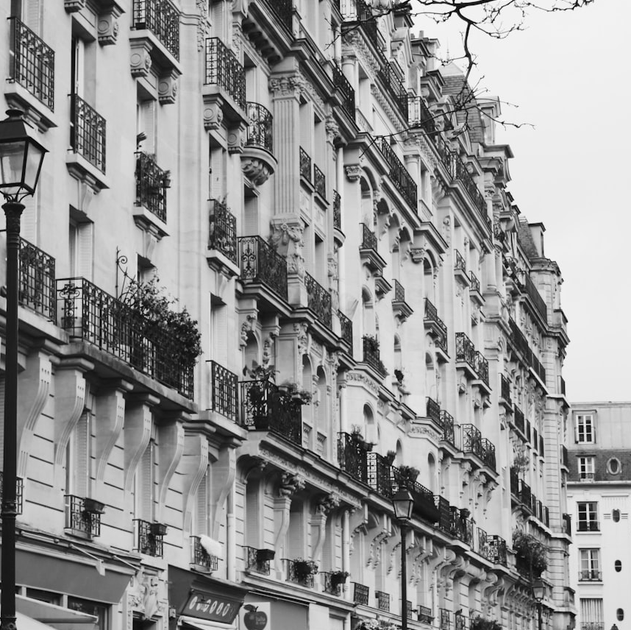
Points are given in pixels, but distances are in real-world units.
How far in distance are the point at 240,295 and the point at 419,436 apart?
1838cm

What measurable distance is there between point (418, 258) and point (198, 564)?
2405 centimetres

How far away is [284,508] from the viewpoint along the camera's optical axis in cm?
3453

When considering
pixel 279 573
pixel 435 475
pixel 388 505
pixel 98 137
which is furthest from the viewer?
pixel 435 475

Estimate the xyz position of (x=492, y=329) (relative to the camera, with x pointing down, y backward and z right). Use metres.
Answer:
(0.60, -66.78, 7.42)

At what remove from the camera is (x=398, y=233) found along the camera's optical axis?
163ft

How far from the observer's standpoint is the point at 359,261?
43953 mm

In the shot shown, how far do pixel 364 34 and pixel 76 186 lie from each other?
74.7 ft

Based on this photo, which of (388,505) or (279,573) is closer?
(279,573)

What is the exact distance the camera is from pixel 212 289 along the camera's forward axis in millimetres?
30884

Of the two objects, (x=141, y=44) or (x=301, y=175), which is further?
(x=301, y=175)

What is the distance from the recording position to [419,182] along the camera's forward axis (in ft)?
175

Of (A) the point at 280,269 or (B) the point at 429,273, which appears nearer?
(A) the point at 280,269

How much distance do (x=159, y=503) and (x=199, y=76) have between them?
27.6ft

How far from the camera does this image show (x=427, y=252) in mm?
52592

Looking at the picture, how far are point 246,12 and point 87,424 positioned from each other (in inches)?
496

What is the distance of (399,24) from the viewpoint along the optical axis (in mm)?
53606

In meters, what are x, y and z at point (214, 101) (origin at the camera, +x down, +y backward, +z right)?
(-4.14, -30.86, -1.96)

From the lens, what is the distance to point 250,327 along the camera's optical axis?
3323 centimetres

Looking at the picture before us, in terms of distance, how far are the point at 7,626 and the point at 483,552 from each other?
47917 mm

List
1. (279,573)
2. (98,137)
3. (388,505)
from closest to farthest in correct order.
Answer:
1. (98,137)
2. (279,573)
3. (388,505)

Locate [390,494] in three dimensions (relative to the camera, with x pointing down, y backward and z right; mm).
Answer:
(4957, -44118, 2067)

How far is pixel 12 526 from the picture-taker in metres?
13.3
